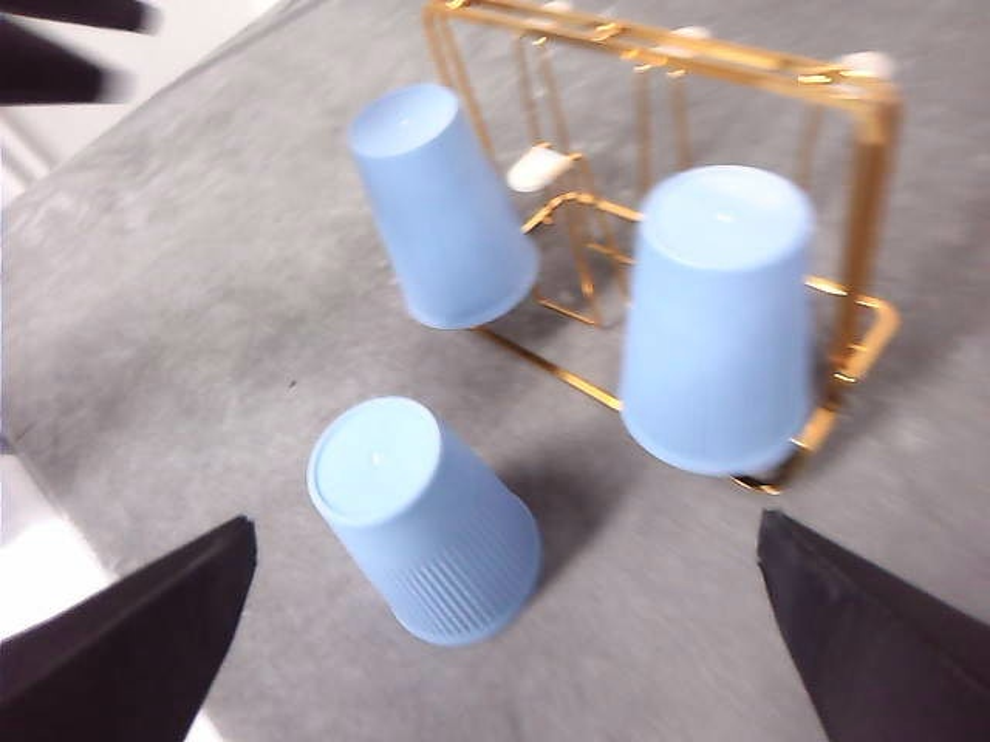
Does the table cup at [426, 518] appear on the right-hand side relative to the gripper? Return a boolean.
Answer:
False
Work out how far the table cup at [426, 518] is from the camera's viewpoint. Round it. Tell me briefly.
Answer:
Roughly 0.26 meters.
